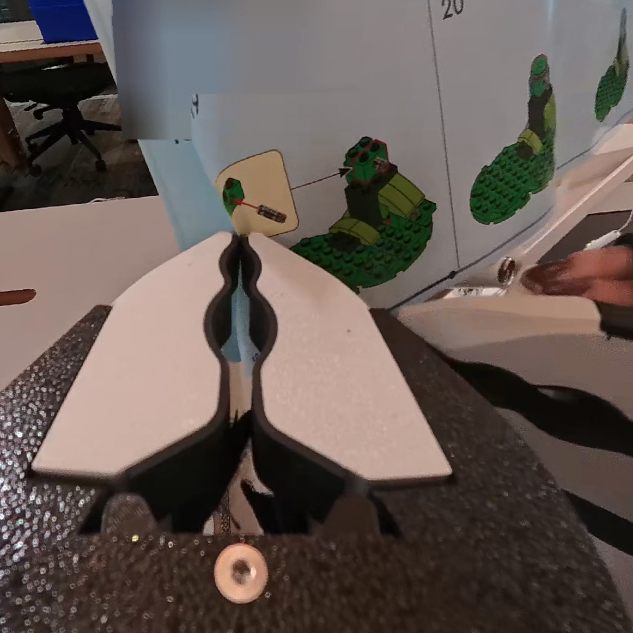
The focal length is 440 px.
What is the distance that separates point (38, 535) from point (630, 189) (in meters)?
0.715

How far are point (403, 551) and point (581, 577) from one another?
0.022 metres

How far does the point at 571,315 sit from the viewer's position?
14.3 centimetres

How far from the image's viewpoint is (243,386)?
34.1 centimetres

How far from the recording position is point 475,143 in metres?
0.168

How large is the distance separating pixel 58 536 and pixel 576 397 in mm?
160

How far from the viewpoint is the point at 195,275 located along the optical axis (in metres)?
0.102

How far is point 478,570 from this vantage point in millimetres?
62

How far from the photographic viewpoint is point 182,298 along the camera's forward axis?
9.4 centimetres

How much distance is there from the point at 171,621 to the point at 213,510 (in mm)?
204

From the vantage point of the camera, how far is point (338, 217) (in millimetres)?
142

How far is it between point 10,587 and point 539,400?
0.156 meters

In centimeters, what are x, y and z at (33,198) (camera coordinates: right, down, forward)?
(-144.7, -60.1, 194.0)

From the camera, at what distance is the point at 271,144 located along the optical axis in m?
0.121

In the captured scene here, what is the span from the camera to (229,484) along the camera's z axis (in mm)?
272

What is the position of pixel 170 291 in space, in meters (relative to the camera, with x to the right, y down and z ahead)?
(-0.034, -0.006, 0.095)

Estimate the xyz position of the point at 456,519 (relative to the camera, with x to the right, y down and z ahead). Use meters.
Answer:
(0.017, 0.026, 0.066)
